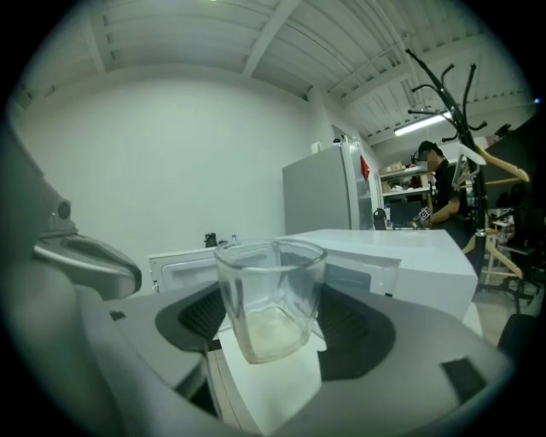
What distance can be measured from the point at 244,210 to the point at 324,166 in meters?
0.620

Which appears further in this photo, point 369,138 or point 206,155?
point 369,138

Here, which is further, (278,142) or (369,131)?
(369,131)

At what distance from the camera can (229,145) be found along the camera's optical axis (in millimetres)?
897

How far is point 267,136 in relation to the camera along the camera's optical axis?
1067mm

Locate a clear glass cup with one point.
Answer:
(269,299)

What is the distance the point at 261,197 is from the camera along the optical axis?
1007 millimetres

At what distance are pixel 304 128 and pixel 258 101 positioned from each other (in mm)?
603

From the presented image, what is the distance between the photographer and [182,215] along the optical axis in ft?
2.403

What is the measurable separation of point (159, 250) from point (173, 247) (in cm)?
9.3

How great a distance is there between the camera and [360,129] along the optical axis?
7.201ft

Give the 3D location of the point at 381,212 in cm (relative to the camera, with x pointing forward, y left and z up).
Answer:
(179.8, -181.9, 9.9)

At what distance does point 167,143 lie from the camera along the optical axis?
2.228 feet

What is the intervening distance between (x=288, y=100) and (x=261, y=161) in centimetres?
103.1

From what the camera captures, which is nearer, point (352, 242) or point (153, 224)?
point (352, 242)

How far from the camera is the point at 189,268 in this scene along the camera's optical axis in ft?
0.859

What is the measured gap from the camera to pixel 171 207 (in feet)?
2.292

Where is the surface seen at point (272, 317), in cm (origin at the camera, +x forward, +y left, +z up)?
(6.3, 0.1, -5.7)
